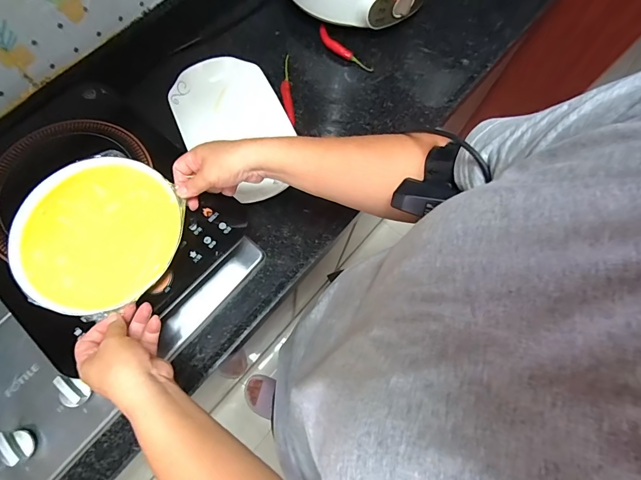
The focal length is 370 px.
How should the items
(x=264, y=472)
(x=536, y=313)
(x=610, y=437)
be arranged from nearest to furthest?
(x=610, y=437) → (x=536, y=313) → (x=264, y=472)

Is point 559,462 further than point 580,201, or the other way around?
point 580,201

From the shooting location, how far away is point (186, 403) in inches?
12.91

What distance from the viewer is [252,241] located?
0.57 meters

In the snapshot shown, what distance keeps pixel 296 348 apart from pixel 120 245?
241 millimetres

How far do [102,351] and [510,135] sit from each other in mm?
399

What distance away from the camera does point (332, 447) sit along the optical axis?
212 mm

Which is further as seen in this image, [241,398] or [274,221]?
[241,398]

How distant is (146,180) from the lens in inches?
17.45

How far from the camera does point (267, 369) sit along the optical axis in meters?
1.22

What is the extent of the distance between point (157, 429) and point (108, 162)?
326 mm

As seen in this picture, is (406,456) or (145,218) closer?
(406,456)

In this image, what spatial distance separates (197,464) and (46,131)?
473 millimetres

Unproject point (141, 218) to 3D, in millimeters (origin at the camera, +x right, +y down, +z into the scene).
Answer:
(-220, -27, 431)

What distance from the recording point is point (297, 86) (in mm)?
692

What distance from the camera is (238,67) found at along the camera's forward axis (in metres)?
0.66

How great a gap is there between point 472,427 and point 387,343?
0.215 feet

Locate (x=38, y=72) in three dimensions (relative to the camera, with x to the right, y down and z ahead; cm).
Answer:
(-47.5, -28.3, 57.5)

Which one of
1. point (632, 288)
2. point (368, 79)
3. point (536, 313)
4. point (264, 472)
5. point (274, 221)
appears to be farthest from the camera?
point (368, 79)

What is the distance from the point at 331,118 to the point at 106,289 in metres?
0.47

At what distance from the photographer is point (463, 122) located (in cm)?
144.2

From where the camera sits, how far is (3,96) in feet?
1.81

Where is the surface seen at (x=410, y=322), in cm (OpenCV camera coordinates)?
(5.3, 5.0, 22.8)
